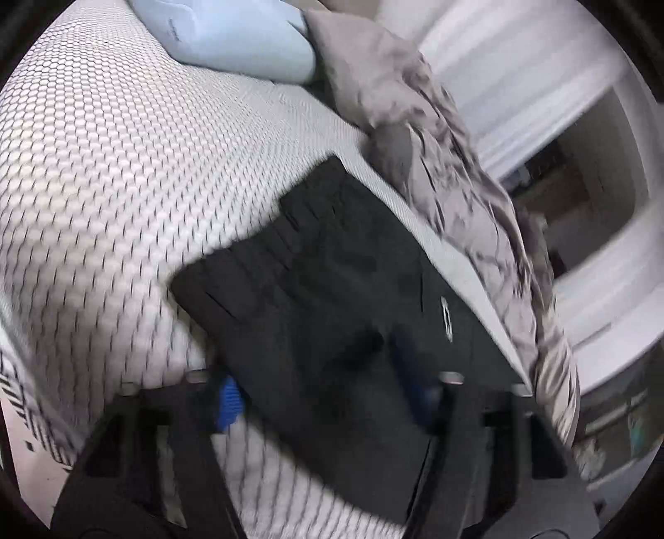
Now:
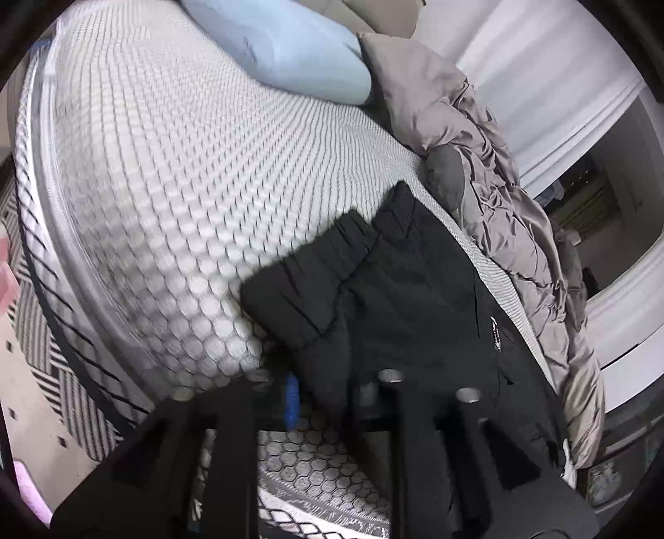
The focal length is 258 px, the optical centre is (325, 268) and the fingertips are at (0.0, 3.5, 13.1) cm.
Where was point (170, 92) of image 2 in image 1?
[80, 84]
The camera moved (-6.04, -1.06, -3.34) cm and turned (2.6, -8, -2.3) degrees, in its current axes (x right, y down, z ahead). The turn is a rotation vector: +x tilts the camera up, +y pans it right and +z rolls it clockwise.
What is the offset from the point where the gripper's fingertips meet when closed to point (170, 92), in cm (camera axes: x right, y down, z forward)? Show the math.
In image 1: (80, 84)
Lens distortion: too large to triangulate
Depth ≈ 16.9 cm
Right of the camera ≈ -14.8 cm
Down from the camera ≈ -16.8 cm
From the fingertips = (right, down, depth) − fingertips = (-14.8, -16.8, 16.9) − (0.0, 3.5, 13.1) = (-14.8, -20.3, 3.8) cm
If I closed now, would that point be between the fingertips? no
